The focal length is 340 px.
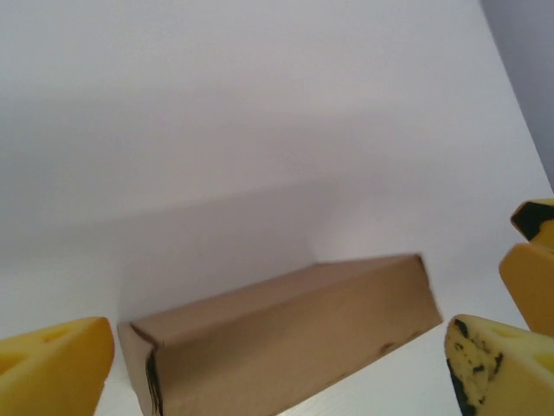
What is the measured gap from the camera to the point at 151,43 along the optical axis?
0.249 metres

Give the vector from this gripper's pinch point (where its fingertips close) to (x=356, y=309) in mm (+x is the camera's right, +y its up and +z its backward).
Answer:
(37, -14, -69)

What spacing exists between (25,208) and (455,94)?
1.569ft

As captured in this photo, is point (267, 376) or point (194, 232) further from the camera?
point (194, 232)

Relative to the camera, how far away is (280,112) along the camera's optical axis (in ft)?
0.963

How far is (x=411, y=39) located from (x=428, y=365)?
373 millimetres

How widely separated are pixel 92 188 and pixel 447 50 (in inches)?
18.59

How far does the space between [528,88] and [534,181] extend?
170 millimetres

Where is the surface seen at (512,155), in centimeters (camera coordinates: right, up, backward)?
(33.8, 7.4, -47.8)

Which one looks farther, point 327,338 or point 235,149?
point 235,149

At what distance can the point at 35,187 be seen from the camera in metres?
0.194

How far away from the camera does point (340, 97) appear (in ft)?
1.098

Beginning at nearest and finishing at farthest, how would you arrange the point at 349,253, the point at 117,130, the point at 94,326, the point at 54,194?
the point at 94,326
the point at 54,194
the point at 117,130
the point at 349,253

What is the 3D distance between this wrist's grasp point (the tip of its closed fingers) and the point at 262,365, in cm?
4.9

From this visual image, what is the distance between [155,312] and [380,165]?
24.7 cm

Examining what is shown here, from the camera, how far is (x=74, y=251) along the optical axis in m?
0.196

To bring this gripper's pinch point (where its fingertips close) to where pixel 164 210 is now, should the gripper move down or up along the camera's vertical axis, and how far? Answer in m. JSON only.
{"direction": "up", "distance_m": 0.033}

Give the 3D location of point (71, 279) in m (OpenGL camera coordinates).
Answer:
(-0.116, -0.041, -0.192)

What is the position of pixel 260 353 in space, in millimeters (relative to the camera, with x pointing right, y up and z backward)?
(-6, -57, -134)

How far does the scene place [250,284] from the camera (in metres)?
0.244

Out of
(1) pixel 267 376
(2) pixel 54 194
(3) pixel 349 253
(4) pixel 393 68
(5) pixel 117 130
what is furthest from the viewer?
(4) pixel 393 68

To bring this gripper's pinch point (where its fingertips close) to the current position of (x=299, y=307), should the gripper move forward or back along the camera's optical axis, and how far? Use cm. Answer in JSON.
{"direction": "forward", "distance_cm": 5.5}

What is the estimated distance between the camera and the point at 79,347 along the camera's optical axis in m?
0.080

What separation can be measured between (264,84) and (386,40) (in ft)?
0.640

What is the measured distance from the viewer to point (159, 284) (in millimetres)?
215

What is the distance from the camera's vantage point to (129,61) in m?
0.238

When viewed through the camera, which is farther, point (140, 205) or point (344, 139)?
point (344, 139)
